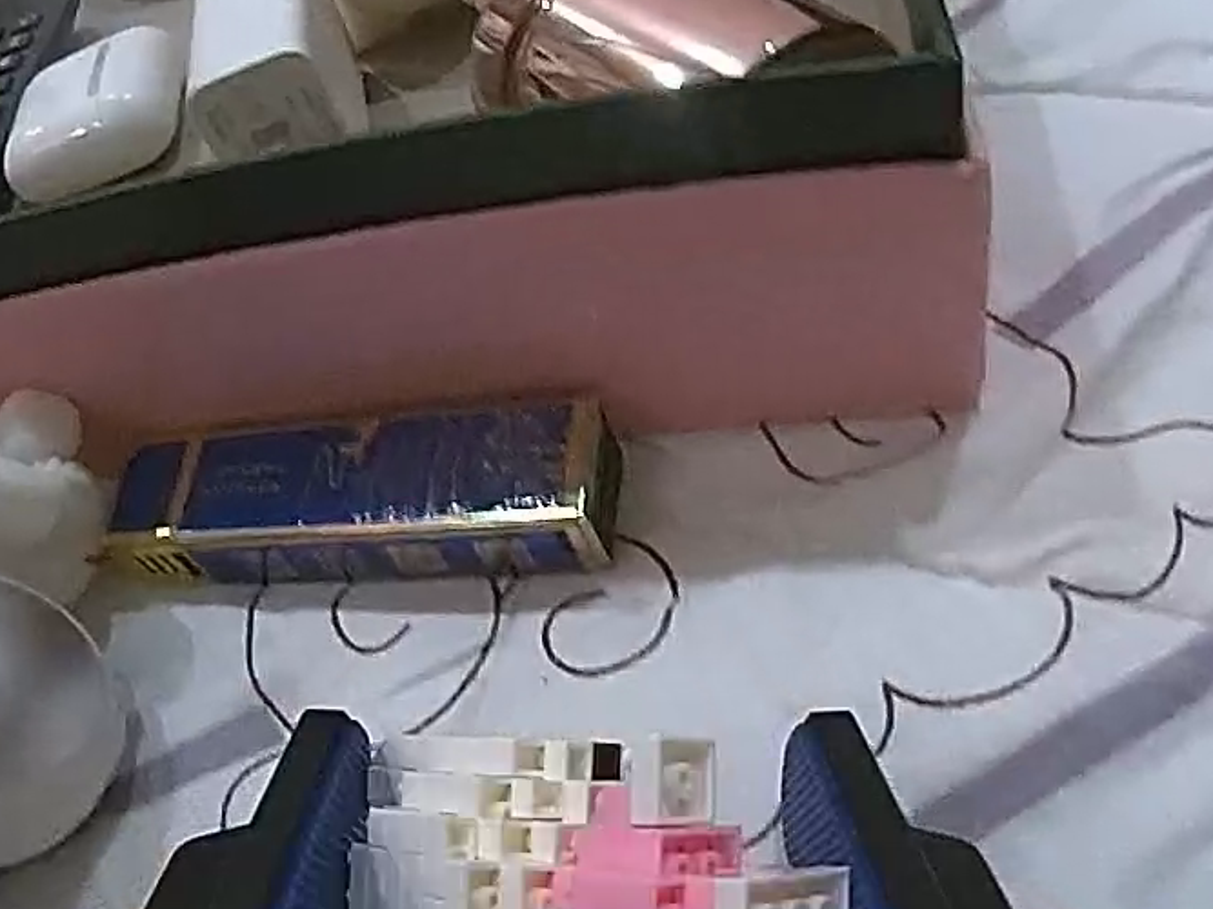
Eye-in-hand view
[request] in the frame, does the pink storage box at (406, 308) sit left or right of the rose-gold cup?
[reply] Left
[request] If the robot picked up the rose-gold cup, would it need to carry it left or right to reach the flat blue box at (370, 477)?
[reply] Left
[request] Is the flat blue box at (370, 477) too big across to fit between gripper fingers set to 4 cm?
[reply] No
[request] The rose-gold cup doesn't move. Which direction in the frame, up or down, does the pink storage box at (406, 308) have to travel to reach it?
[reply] Up
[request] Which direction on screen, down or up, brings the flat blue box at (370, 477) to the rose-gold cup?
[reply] Up
